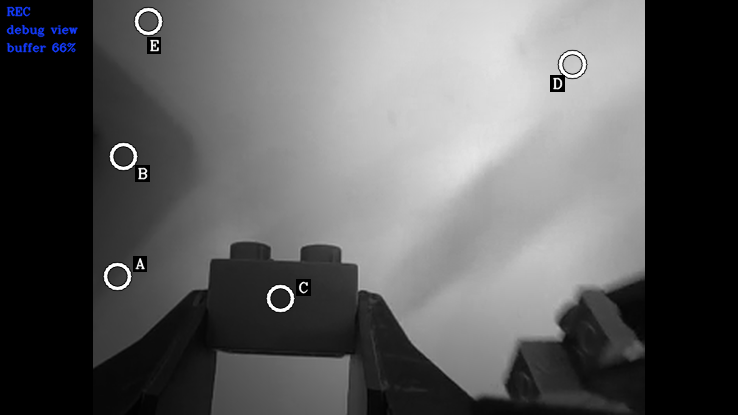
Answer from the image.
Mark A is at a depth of 18cm.
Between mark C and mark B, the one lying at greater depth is mark B.
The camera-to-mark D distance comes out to 45cm.
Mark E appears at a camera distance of 26cm.
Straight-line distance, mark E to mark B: 7cm.
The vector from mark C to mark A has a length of 7cm.
